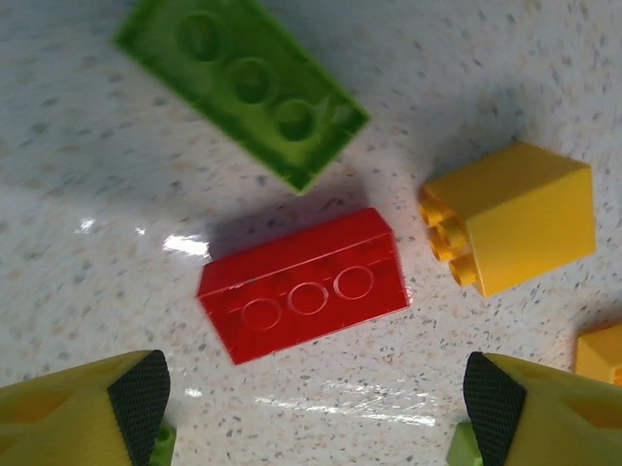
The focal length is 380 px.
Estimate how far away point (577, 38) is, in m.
0.12
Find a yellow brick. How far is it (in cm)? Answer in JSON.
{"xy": [515, 216], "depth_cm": 10.9}
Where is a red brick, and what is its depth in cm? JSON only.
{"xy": [303, 283], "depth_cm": 12.1}
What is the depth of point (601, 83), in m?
0.13
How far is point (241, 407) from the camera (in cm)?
17.0
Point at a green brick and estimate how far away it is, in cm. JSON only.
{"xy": [244, 86], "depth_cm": 10.3}
